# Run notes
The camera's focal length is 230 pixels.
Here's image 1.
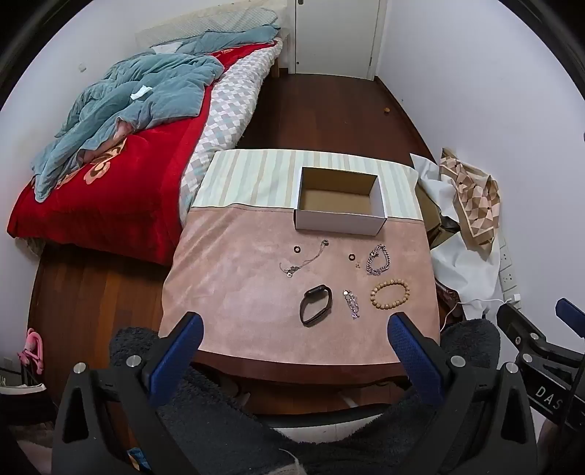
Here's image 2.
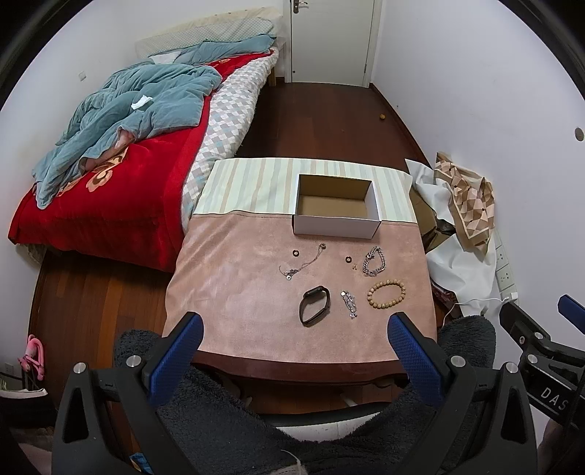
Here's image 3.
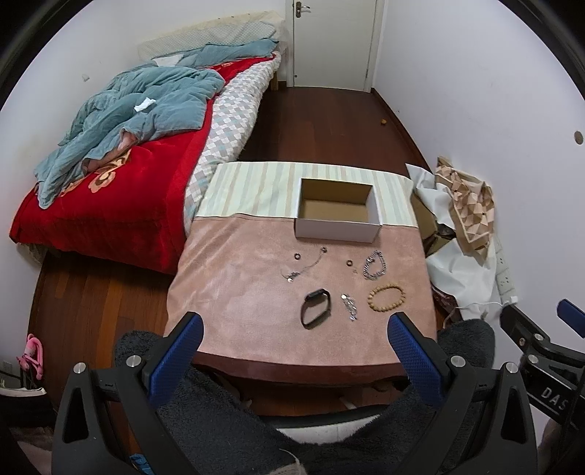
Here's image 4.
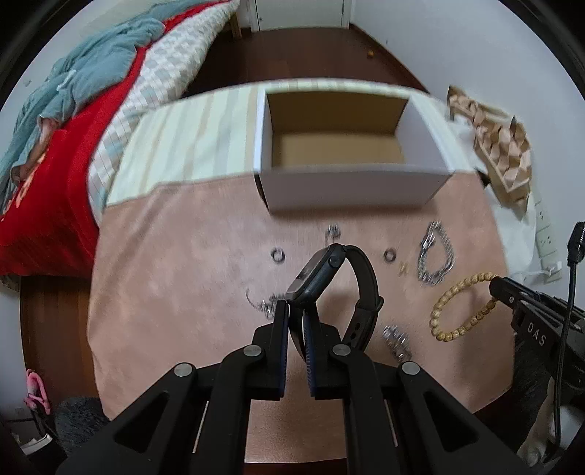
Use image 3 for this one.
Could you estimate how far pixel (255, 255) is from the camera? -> From where the picture was taken, pixel (255, 255) is about 47.5 cm away.
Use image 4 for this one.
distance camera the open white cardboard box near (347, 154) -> The estimated depth of the open white cardboard box near (347, 154) from the camera is 25.0 cm.
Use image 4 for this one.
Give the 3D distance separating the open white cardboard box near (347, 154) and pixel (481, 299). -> In the real scene, the open white cardboard box near (347, 154) and pixel (481, 299) are separated by 24.2 cm, point to point.
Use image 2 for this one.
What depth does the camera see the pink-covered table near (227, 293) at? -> The pink-covered table near (227, 293) has a depth from the camera of 42.6 cm.
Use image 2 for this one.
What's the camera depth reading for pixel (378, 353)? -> The distance between the lens and pixel (378, 353) is 36.7 cm.
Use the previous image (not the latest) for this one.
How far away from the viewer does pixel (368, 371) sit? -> Pixel (368, 371) lies at roughly 35.8 cm from the camera.
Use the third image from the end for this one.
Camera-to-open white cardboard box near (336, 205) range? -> Measured from the camera, the open white cardboard box near (336, 205) is 53.1 cm away.
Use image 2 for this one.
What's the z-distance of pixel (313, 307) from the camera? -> Looking through the camera, pixel (313, 307) is about 41.4 cm away.
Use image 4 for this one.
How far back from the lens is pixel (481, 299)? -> Judging by eye, pixel (481, 299) is 19.1 cm from the camera.
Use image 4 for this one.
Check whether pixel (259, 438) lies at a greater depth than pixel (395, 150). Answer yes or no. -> no
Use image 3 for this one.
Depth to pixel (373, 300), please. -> Pixel (373, 300) sits 42.4 cm from the camera.
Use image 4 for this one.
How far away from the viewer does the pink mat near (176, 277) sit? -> The scene depth at the pink mat near (176, 277) is 21.0 cm.
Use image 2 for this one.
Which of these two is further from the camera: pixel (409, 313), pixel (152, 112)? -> Measured from the camera, the farther of pixel (409, 313) and pixel (152, 112) is pixel (152, 112).
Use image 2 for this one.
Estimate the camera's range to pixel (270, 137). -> The distance from the camera to pixel (270, 137) is 138.5 cm.
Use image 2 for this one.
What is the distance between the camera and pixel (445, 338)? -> Along the camera's viewing axis, pixel (445, 338) is 36.0 cm out.
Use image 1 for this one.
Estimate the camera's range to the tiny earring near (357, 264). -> The tiny earring near (357, 264) is at a depth of 43.6 cm.
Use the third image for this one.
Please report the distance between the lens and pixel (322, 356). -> The camera is separated from pixel (322, 356) by 37.2 cm.
